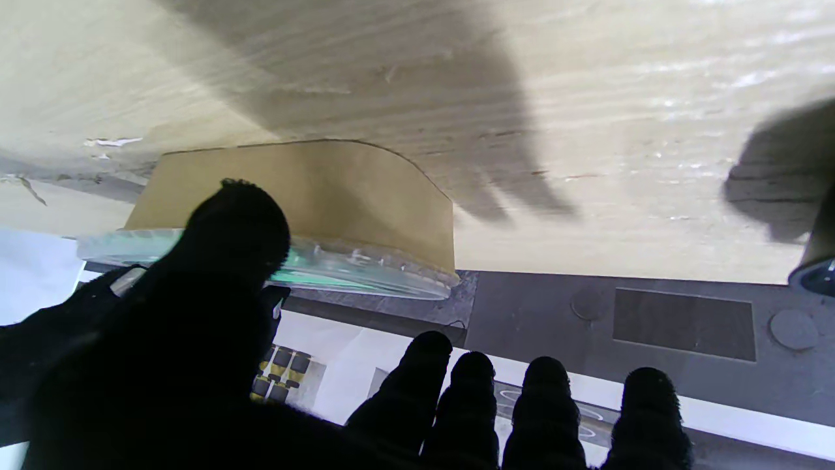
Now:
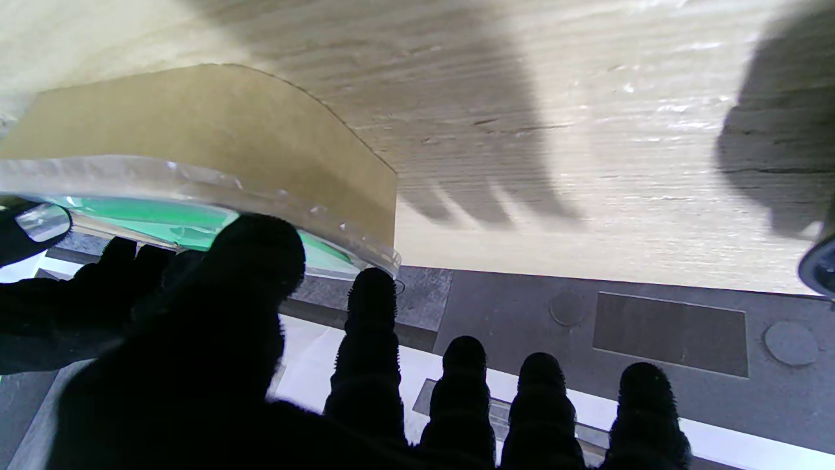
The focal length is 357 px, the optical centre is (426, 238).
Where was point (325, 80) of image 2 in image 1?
[419, 148]
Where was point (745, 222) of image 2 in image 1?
[749, 233]
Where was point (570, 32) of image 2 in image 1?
[618, 126]
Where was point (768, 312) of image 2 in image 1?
[772, 302]
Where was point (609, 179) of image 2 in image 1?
[636, 206]
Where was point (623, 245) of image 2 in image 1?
[642, 250]
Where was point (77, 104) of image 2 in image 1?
[212, 168]
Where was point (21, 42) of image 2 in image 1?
[175, 125]
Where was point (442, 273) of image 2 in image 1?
[468, 274]
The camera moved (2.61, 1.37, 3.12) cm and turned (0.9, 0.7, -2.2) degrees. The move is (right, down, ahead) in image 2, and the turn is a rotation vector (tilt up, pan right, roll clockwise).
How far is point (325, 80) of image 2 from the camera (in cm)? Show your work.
Same point in image 1: (419, 148)
Lens distortion: small
Without the rotation = (419, 148) rotated by (-0.9, -0.7, 2.2) degrees = (418, 154)
Parallax in x = 418 − 325 = 93 px
Pixels from centre = 418 − 426 = -8 px
Depth = (focal length × move right − pixels from centre × move ahead) ÷ parallax = (357 × 2.61 − (-8) × 3.12) ÷ 93 = (931.77 − (-24.96)) ÷ 93 = 956.73 ÷ 93 = 10.3 cm
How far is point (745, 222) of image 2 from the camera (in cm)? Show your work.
Same point in image 1: (749, 233)
Lens distortion: small
Without the rotation = (749, 233) rotated by (-0.9, -0.7, 2.2) degrees = (741, 251)
Parallax in y = 251 − 222 = 29 px
Pixels from centre = 251 − 238 = 13 px
Depth = (focal length × move down − pixels from centre × move ahead) ÷ parallax = (357 × 1.37 − 13 × 3.12) ÷ 29 = (489.09 − 40.56) ÷ 29 = 448.53 ÷ 29 = 15.5 cm
